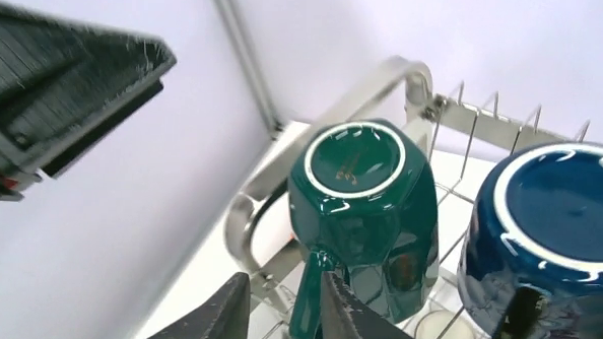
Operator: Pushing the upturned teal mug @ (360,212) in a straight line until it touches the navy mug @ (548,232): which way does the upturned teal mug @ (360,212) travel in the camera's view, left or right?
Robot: Right
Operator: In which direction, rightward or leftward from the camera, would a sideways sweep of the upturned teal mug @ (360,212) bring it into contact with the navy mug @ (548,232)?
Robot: Rightward
